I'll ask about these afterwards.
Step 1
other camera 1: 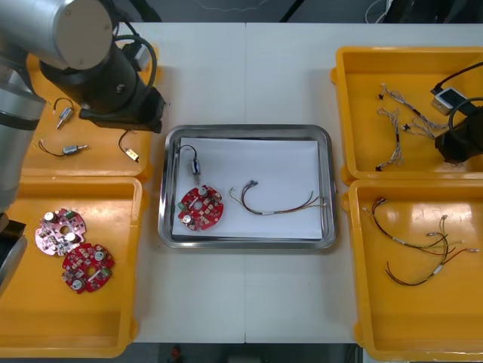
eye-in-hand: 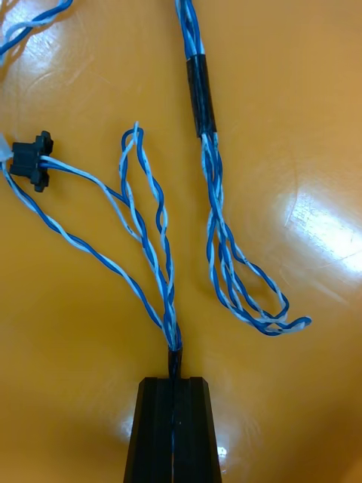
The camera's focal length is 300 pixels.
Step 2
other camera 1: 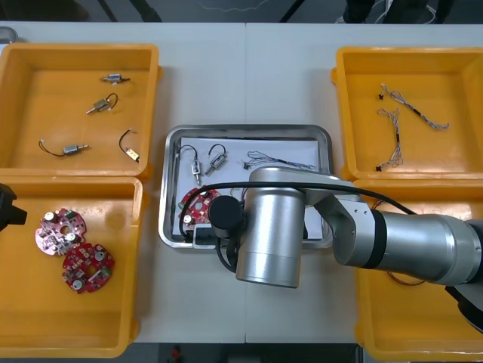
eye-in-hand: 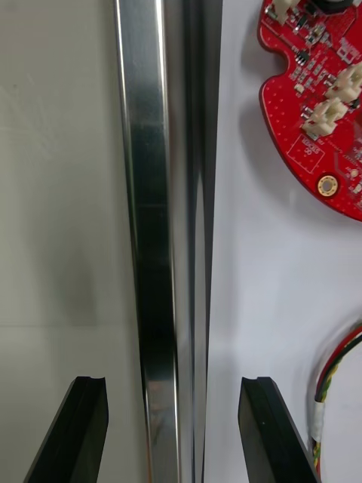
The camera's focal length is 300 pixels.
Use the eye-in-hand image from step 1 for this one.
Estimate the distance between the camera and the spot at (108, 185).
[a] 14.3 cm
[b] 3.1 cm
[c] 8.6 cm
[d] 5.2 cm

[c] 8.6 cm

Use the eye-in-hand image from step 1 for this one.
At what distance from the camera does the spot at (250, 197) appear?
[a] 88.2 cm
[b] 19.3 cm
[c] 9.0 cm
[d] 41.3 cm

[c] 9.0 cm

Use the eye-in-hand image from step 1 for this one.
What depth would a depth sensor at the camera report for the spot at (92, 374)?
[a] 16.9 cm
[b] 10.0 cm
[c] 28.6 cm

[b] 10.0 cm

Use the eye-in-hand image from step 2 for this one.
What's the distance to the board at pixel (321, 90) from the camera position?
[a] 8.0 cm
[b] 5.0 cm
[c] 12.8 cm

[a] 8.0 cm

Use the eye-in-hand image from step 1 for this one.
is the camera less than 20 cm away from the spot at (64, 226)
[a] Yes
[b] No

[a] Yes

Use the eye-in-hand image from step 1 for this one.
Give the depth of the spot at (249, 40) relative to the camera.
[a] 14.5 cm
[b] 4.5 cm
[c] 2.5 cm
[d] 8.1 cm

[d] 8.1 cm

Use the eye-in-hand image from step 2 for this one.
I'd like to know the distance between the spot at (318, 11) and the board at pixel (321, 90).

2.0 cm.

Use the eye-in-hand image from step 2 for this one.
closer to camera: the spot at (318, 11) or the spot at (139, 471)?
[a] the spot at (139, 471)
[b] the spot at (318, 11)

[b] the spot at (318, 11)

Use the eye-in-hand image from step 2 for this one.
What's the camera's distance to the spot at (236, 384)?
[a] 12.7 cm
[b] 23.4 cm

[a] 12.7 cm

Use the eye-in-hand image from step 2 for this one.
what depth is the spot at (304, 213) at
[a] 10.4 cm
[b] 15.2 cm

[a] 10.4 cm

